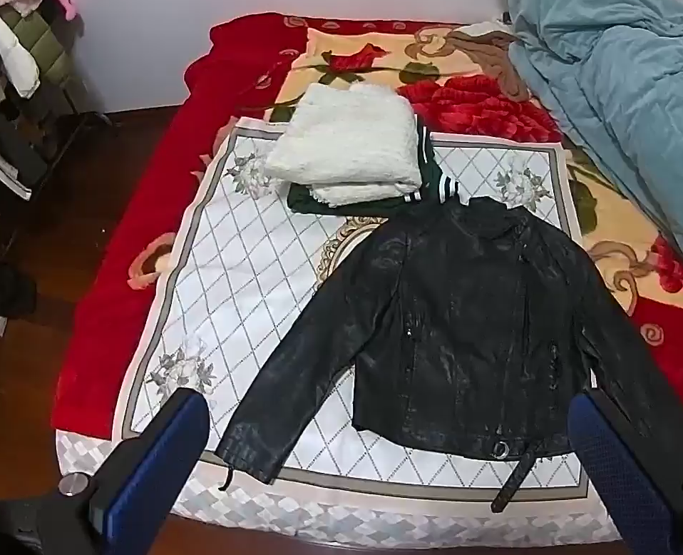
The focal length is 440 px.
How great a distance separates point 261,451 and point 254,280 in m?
0.321

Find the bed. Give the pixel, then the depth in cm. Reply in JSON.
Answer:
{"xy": [125, 279], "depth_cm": 83.5}

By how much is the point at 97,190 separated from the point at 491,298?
5.144ft

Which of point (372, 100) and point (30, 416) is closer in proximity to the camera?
point (372, 100)

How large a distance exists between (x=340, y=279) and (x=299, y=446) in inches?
11.96

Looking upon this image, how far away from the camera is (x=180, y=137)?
1042mm

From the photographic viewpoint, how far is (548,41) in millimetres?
882

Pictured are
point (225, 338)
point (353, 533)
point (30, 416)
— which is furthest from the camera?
point (30, 416)

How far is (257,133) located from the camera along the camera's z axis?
1.028 meters

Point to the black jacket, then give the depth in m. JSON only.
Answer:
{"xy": [455, 322], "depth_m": 0.727}

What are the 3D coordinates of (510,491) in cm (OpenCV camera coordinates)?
(24.9, 33.1, 57.5)

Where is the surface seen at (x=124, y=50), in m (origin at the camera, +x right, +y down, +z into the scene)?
(-0.939, -0.930, 1.494)

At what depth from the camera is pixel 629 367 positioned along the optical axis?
63.1 centimetres

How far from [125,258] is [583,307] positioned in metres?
0.921

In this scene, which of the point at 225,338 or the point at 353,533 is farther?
the point at 225,338

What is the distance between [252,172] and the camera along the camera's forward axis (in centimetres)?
96.3

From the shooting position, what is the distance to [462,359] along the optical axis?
27.21 inches

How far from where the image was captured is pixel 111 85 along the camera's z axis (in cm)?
166.4

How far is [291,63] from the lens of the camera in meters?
1.192
